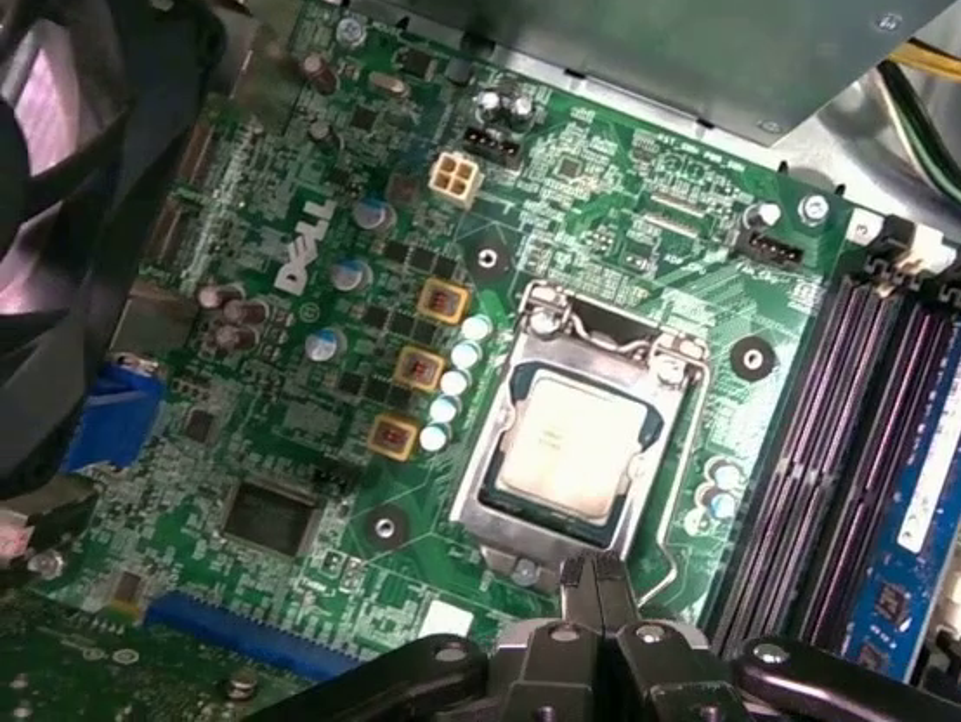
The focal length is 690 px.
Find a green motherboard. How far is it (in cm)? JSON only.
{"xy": [287, 497], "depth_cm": 17.8}
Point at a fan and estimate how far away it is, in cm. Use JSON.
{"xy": [110, 54], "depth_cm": 11.5}
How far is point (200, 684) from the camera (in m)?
0.149
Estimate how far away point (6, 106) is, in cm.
9.2
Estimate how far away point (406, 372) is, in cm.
17.4
